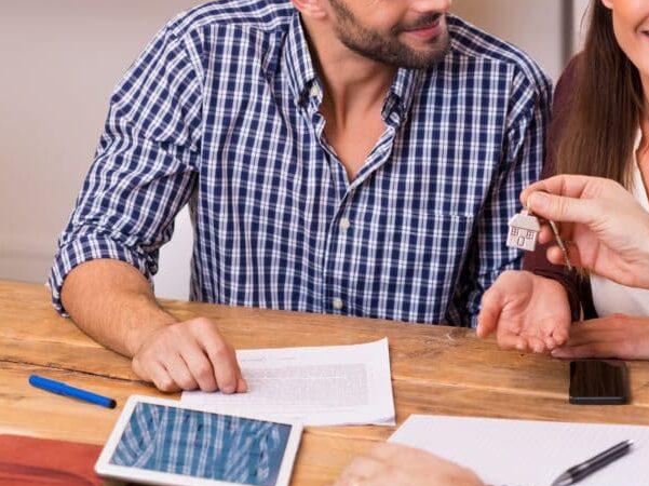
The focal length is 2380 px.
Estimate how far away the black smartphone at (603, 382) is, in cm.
248.5
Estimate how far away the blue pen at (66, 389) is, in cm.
246.1
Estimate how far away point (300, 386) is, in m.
2.487
